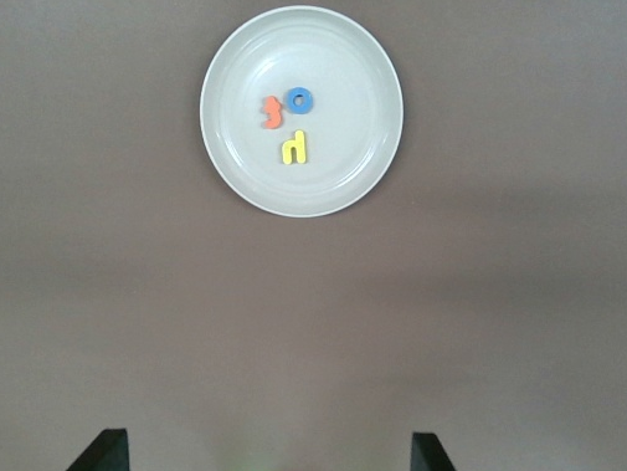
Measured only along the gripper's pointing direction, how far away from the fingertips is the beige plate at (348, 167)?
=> About 35.2 cm, forward only.
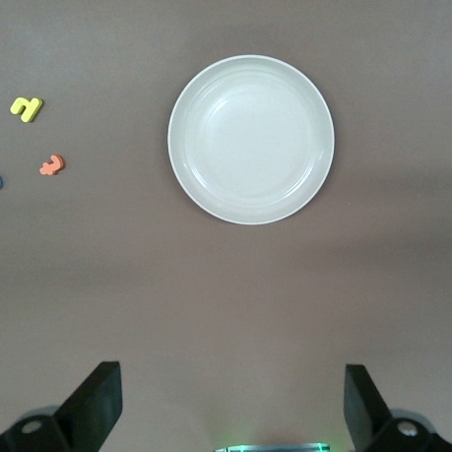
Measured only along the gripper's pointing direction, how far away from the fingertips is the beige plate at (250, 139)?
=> About 32.3 cm, forward only.
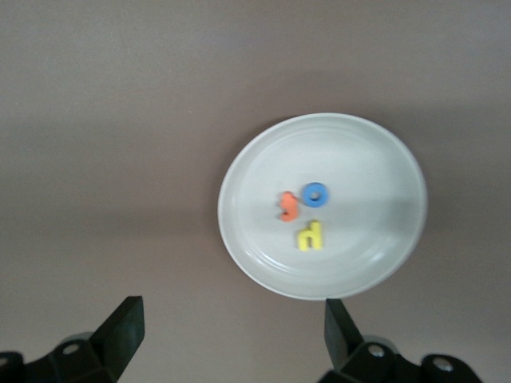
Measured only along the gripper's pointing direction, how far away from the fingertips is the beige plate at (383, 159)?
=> About 13.4 cm, forward only.
